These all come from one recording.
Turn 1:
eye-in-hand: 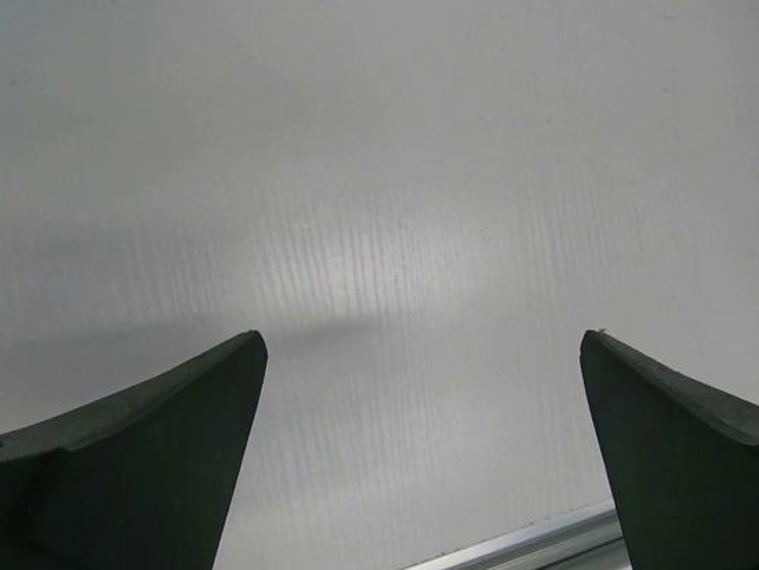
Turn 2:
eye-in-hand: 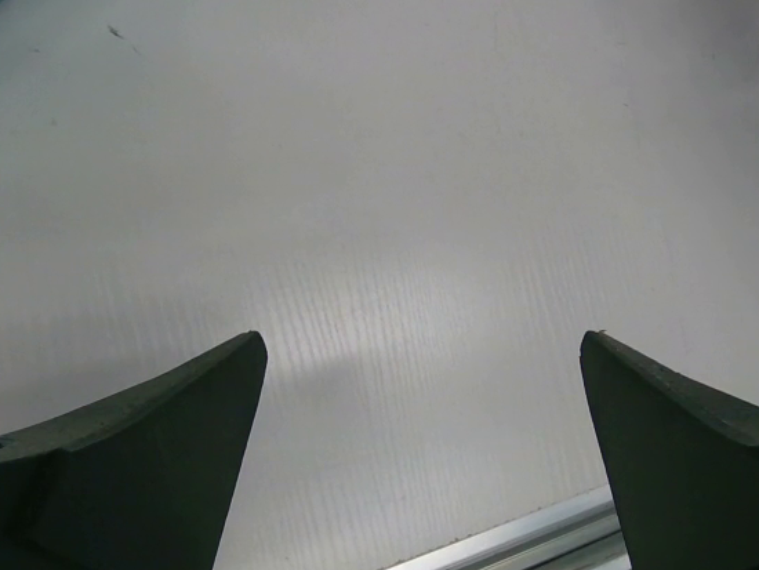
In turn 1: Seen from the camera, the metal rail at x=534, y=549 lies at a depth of 28.4 cm.
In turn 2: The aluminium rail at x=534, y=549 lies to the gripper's right.
